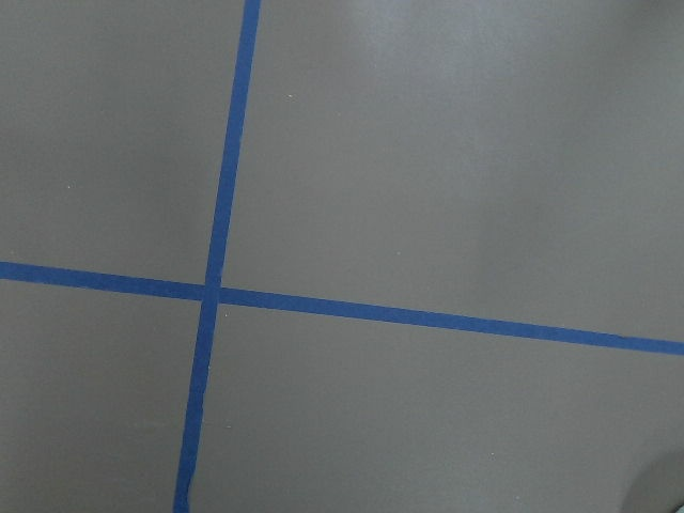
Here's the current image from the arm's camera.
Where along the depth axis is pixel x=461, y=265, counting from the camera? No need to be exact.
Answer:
Its depth is about 351 mm.
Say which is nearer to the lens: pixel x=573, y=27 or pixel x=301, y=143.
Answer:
Pixel x=301, y=143, by the look of it.
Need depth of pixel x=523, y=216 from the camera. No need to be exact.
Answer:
Pixel x=523, y=216 sits about 363 mm away.
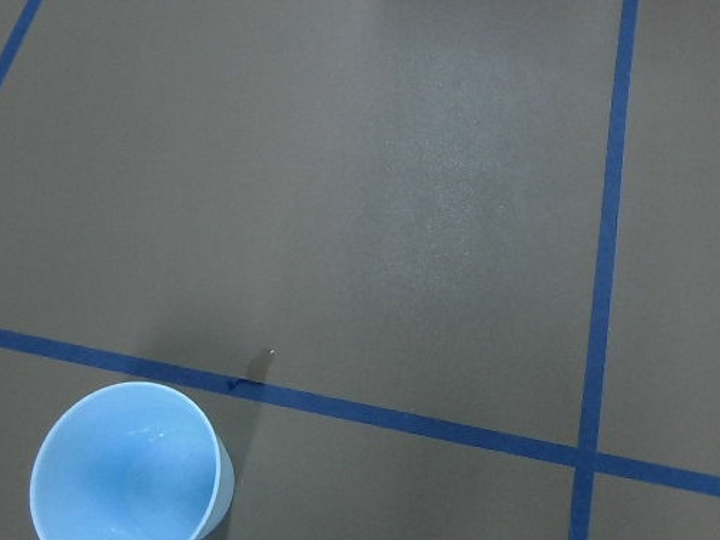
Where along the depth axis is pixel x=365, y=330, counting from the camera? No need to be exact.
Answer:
Its depth is about 365 mm.
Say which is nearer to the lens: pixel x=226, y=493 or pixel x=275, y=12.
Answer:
Pixel x=226, y=493, by the look of it.
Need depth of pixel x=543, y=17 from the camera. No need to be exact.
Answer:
Pixel x=543, y=17 sits about 431 mm away.
